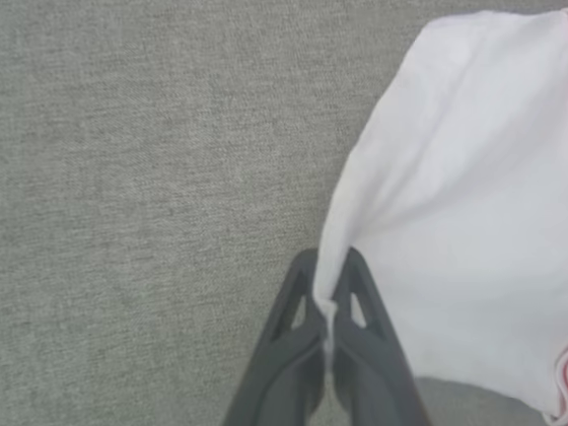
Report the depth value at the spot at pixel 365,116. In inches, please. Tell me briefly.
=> Around 8 in.
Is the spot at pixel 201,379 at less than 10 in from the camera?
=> yes
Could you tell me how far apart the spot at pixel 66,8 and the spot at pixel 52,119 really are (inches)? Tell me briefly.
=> Best guess: 2 in.
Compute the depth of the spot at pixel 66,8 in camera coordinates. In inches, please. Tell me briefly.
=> 8 in from the camera.
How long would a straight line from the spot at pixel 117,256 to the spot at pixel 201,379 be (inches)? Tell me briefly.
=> roughly 2 in
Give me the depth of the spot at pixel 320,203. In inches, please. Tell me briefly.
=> 7 in or so.
